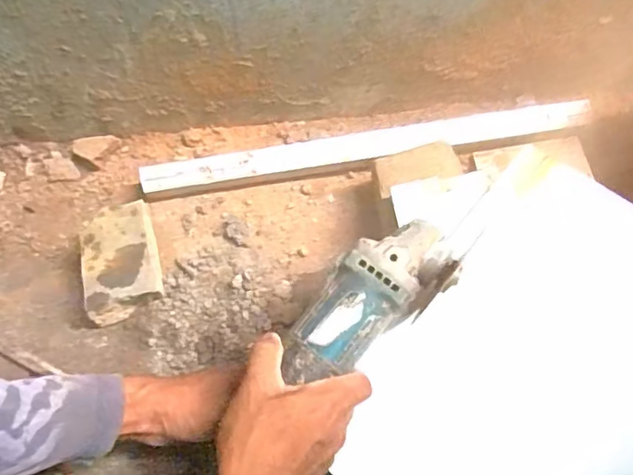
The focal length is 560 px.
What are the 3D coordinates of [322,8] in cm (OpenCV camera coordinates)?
(0.6, -22.1, 54.6)

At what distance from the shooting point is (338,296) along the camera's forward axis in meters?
0.449

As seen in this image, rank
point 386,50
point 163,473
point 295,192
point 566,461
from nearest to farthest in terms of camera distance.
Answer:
point 566,461 → point 163,473 → point 386,50 → point 295,192

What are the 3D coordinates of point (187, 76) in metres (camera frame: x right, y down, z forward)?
(-0.141, -0.176, 0.617)

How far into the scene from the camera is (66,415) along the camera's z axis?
434 mm

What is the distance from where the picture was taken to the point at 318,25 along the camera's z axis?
0.565m

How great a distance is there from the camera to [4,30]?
533mm

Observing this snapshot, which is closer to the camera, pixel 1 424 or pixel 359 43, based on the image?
pixel 1 424

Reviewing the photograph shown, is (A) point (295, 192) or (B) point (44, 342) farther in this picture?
(A) point (295, 192)

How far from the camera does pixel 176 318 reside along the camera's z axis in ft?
1.993

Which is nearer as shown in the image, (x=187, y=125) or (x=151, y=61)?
(x=151, y=61)

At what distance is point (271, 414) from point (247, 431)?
20 mm

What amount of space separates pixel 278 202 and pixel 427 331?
0.245 meters

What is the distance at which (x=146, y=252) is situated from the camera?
0.587m

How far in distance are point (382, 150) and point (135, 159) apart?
0.306 metres

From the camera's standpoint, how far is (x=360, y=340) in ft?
1.450

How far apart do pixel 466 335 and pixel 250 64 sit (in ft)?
1.174

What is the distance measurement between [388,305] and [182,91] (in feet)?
1.173

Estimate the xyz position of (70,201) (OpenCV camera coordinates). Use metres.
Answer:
(-0.296, -0.044, 0.680)

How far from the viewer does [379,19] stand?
0.569m

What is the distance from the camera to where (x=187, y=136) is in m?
0.706

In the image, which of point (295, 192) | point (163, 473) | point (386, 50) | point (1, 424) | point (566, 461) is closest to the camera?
point (1, 424)

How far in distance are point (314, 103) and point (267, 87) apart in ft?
0.208
